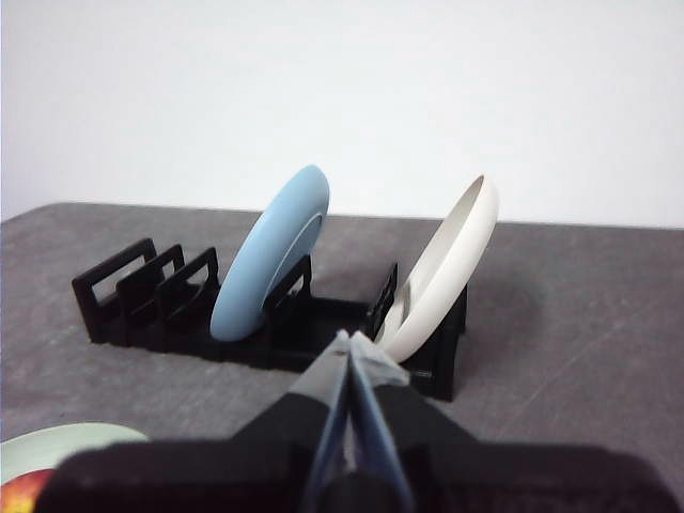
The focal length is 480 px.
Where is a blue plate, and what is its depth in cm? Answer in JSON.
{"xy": [268, 257], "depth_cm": 40.4}
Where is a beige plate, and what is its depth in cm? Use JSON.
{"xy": [449, 267], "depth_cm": 35.3}
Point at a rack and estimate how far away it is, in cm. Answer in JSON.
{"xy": [139, 294], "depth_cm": 53.8}
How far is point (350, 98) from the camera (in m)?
0.78
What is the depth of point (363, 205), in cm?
84.5
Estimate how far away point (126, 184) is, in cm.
96.6
